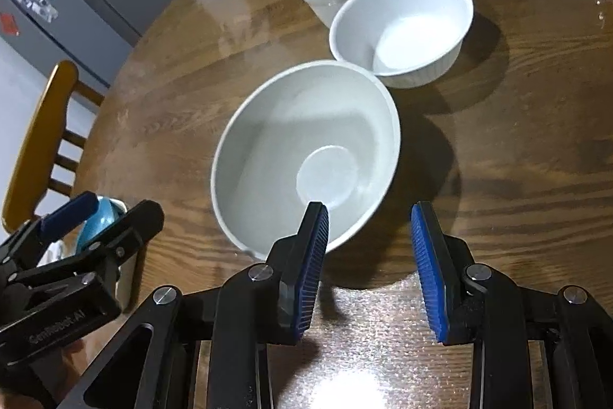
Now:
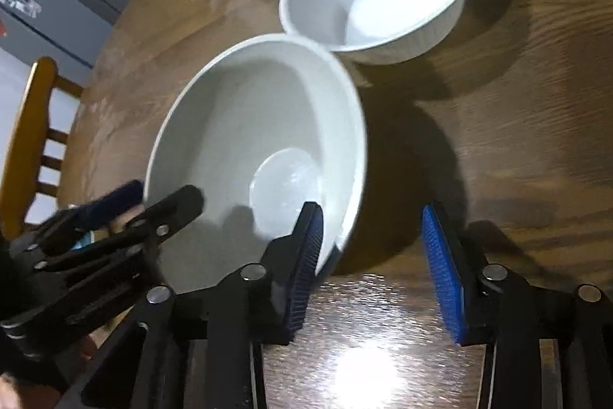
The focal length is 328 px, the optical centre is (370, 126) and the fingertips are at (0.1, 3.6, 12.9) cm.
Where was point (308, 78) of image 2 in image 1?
[355, 94]
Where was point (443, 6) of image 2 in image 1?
[449, 47]
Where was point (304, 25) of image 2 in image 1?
[347, 55]
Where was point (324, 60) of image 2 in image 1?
[371, 81]
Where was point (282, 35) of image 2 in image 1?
[334, 61]
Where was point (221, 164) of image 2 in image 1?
[273, 159]
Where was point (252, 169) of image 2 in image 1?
[300, 162]
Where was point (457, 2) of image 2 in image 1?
[458, 45]
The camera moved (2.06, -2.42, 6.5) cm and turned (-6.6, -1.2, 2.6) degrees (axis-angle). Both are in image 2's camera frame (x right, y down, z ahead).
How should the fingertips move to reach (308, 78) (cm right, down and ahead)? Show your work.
In image 1: (355, 94)
Lens distortion: small
Without the rotation = (355, 94) rotated by (6.6, 1.2, -2.6) degrees = (359, 56)
Parallax in x = 359 - 308 = 51 px
Pixels from centre = 359 - 370 = -11 px
Depth = (focal length × move right - pixels from centre × move ahead) / parallax = (328 × 2.06 - (-11) × 6.5) / 51 = (675.68 - (-71.5)) / 51 = 747.18 / 51 = 14.7 cm
Right of the camera = (x - centre x) × depth / focal length = (308 - 370) × 14.7 / 328 = -2.8 cm
Down from the camera = (y - centre y) × depth / focal length = (78 - 126) × 14.7 / 328 = -2.2 cm
Offset = (right, down, depth) - fingertips = (-2.8, -2.2, 14.7) - (0.1, 3.6, 12.9) = (-2.9, -5.8, 1.8) cm
Between the fingers? no
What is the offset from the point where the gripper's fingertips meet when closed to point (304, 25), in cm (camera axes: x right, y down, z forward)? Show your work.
In image 1: (347, 55)
Lens distortion: small
Without the rotation = (347, 55) rotated by (6.6, 1.2, -2.6) degrees = (349, 15)
Parallax in x = 349 - 304 = 45 px
Pixels from centre = 349 - 370 = -21 px
Depth = (focal length × move right - pixels from centre × move ahead) / parallax = (328 × 2.06 - (-21) × 6.5) / 45 = (675.68 - (-136.5)) / 45 = 812.18 / 45 = 18.0 cm
Right of the camera ≈ -3.8 cm
Down from the camera ≈ -5.8 cm
Offset = (right, down, depth) - fingertips = (-3.8, -5.8, 18.0) - (0.1, 3.6, 12.9) = (-3.9, -9.4, 5.1) cm
Between the fingers? no
